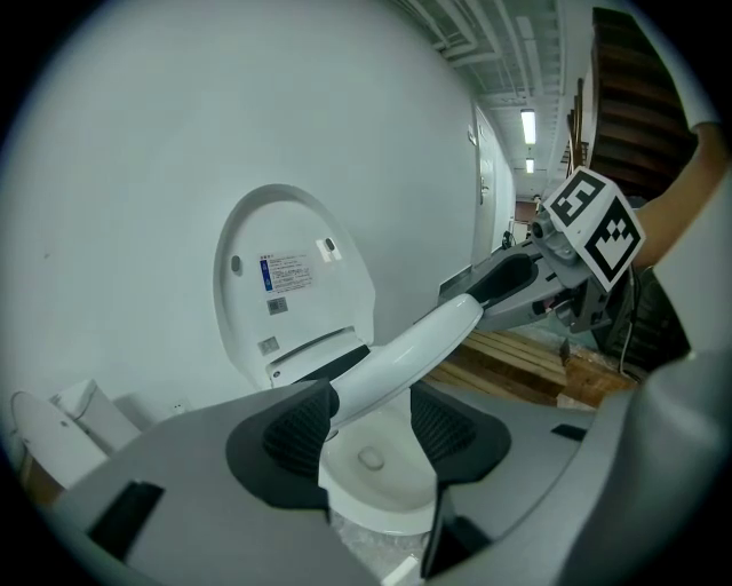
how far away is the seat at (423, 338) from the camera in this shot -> Its depth is about 103 millimetres.
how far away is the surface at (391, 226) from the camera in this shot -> Its depth is about 791 millimetres.
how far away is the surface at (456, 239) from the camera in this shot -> Its depth is about 1377 millimetres.
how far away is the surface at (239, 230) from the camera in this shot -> Its depth is about 353 millimetres.
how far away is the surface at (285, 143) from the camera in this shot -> Its depth is about 391 millimetres.
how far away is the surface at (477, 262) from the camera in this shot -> Its depth is about 2042 millimetres.
